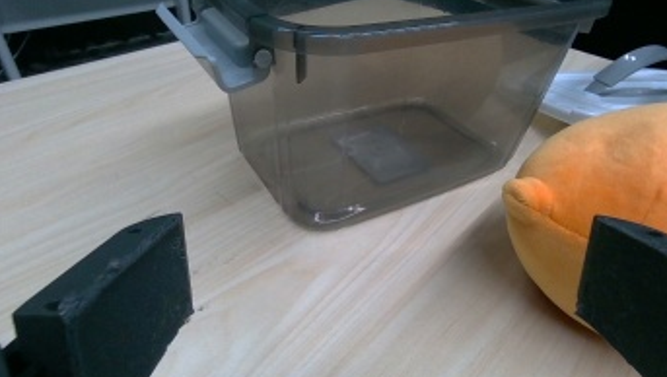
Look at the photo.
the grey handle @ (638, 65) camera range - 342 millimeters.
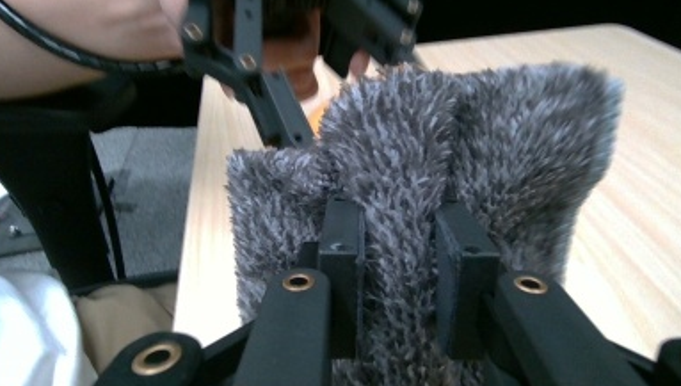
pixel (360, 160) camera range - 88 millimeters.
